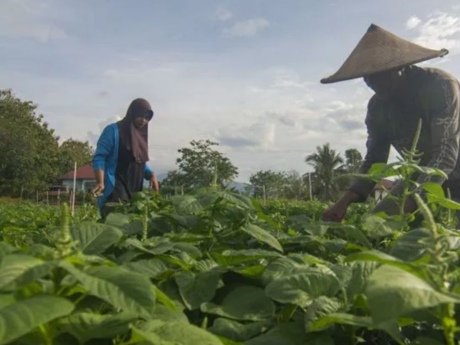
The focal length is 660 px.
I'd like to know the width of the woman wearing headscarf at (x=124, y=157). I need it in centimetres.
36.6
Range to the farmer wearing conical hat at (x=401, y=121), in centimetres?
254.9
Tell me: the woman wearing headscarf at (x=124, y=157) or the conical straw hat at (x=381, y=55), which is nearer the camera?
conical straw hat
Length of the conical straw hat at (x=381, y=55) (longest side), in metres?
0.495
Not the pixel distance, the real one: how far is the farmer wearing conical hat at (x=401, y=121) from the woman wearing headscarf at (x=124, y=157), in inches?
73.9
